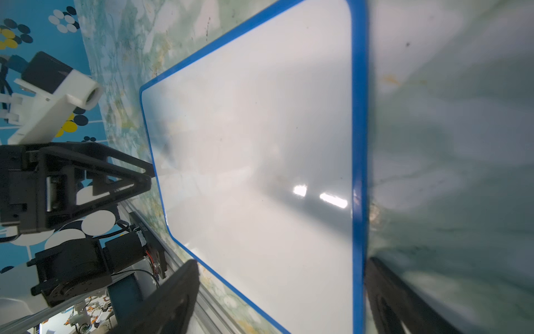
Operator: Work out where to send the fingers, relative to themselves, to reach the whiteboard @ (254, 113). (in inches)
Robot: left by 0.6 inches, then up by 2.4 inches, then forward by 2.4 inches
